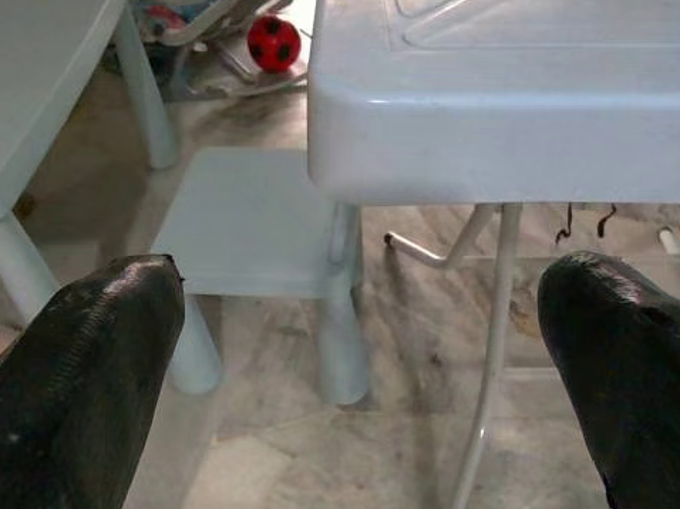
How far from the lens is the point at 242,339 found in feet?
3.38

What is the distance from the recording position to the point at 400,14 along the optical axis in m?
0.23

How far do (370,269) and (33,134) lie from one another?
64.1cm

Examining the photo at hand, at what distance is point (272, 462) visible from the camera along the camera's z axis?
2.871 ft

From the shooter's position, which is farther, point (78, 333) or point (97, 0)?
point (97, 0)

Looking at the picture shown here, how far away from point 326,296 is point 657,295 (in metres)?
0.71

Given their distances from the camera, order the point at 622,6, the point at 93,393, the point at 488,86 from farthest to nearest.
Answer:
the point at 622,6 → the point at 488,86 → the point at 93,393

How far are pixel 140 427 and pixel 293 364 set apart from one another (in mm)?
922

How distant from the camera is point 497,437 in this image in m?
0.89

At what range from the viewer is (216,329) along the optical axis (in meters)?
1.04

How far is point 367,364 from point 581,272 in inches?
35.87

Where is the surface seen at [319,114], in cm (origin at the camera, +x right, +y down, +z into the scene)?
(-0.7, -4.7, 19.2)

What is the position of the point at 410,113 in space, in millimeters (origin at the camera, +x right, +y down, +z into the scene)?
(22, -45, 182)

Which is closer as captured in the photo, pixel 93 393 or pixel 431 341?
pixel 93 393

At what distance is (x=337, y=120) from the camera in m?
0.19

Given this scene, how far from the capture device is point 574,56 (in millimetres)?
201

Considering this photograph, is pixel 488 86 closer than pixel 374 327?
Yes

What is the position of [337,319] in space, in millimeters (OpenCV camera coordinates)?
(-4, 92, 823)

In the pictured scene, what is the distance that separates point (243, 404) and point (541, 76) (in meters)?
0.84

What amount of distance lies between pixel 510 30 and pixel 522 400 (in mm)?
820

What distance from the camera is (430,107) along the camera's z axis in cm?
18.1

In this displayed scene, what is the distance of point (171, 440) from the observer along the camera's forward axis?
0.90 metres

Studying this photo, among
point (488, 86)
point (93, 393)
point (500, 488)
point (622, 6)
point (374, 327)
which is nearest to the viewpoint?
point (93, 393)
